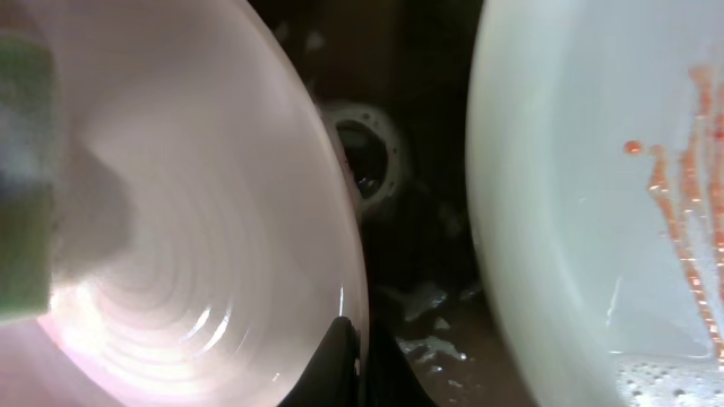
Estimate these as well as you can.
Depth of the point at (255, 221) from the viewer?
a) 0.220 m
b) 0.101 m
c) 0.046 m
b
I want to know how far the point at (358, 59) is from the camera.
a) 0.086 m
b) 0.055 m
a
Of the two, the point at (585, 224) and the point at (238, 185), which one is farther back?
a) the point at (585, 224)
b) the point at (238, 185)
b
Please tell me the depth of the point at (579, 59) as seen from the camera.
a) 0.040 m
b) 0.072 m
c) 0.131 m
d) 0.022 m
b
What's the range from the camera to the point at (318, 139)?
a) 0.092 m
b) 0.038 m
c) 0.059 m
a
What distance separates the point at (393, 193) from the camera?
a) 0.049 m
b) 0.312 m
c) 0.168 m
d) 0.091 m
d
